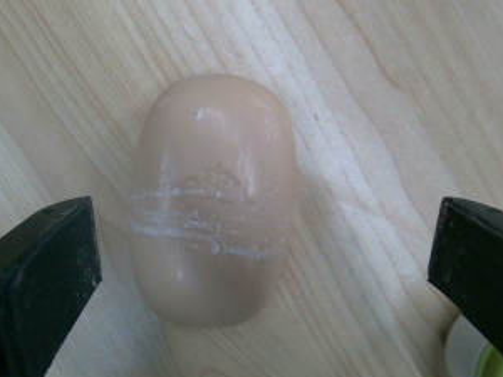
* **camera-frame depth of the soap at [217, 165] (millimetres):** 120
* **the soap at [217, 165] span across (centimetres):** 5.6
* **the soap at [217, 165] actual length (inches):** 3.5
